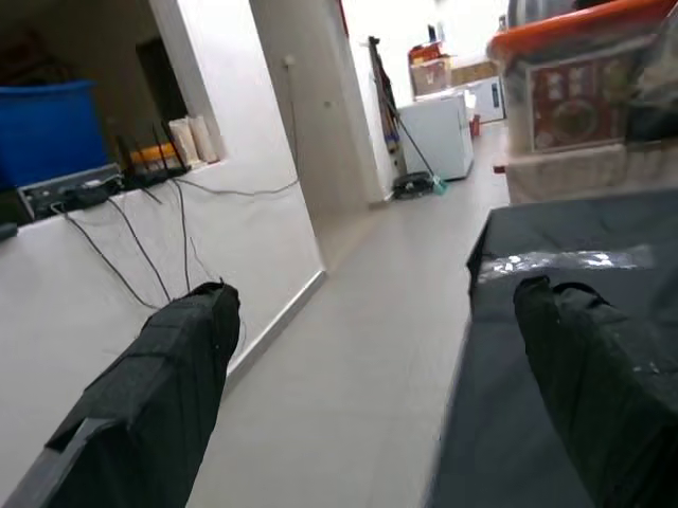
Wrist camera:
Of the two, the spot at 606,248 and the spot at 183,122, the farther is the spot at 183,122.
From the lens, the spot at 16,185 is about 115.2cm away.
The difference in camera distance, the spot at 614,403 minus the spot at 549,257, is -42.3cm.
